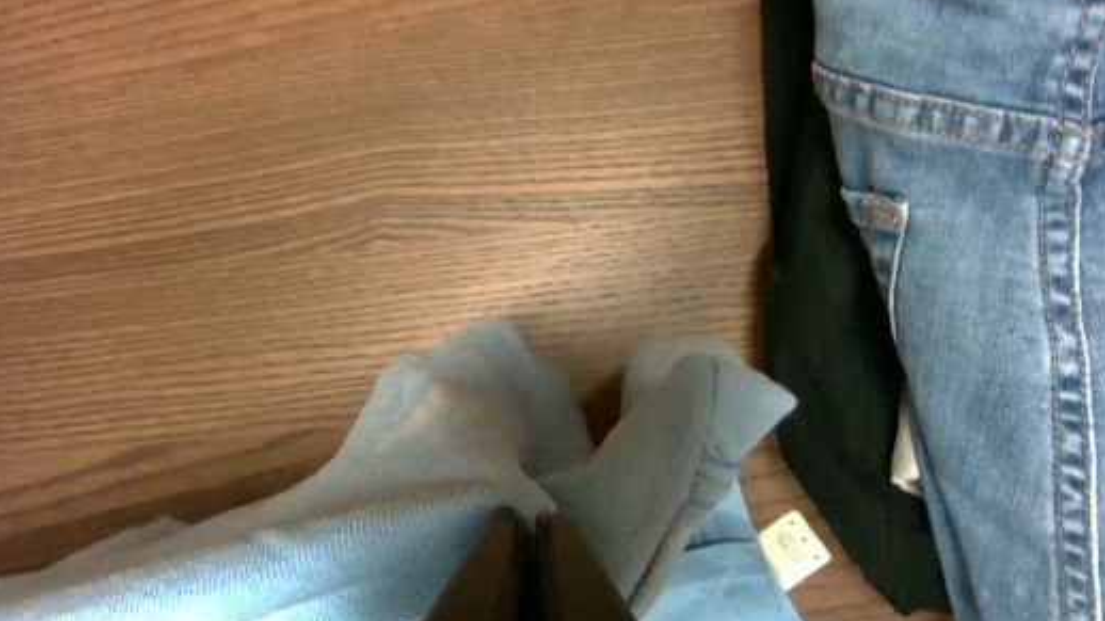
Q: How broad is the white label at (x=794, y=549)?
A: 23 millimetres
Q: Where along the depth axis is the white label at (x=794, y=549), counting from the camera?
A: 294 millimetres
